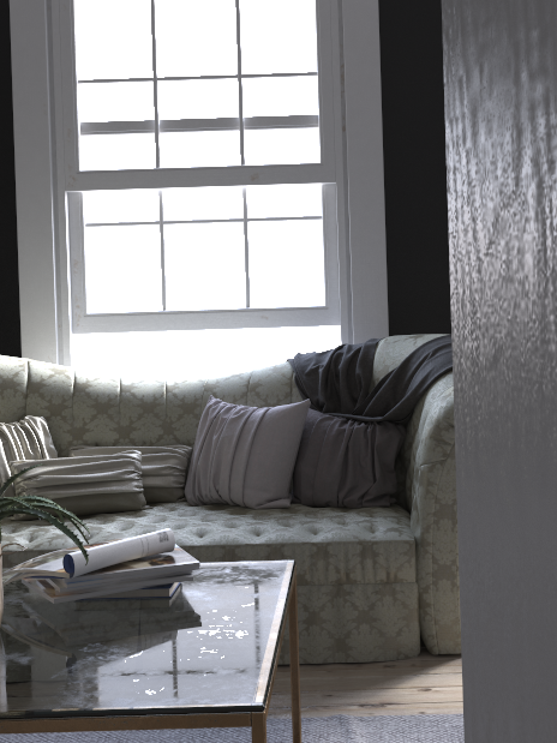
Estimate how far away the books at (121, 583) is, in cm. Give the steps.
Opposite edges: (41, 585), (199, 568)
Physical size ≈ 38.9 cm
Apparent size = √((199 - 41)² + (585 - 568)²) = 159 px
Focal length ≈ 1060 px
Depth = focal length · physical size / apparent size = 1060 · 38.9 / 159 = 259.3 cm
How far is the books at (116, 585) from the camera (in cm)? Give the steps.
Opposite edges: (39, 582), (195, 572)
Physical size ≈ 38.5 cm
Apparent size = √((195 - 39)² + (582 - 572)²) = 156 px
Depth = focal length · physical size / apparent size = 1060 · 38.5 / 156 = 261.6 cm
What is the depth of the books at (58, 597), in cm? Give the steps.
Opposite edges: (29, 589), (180, 590)
Physical size ≈ 36.9 cm
Apparent size = √((180 - 29)² + (590 - 589)²) = 151 px
Depth = focal length · physical size / apparent size = 1060 · 36.9 / 151 = 259.0 cm
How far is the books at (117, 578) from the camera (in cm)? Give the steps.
Opposite edges: (58, 589), (199, 563)
Physical size ≈ 34.8 cm
Apparent size = √((199 - 58)² + (589 - 563)²) = 143 px
Depth = focal length · physical size / apparent size = 1060 · 34.8 / 143 = 258.0 cm
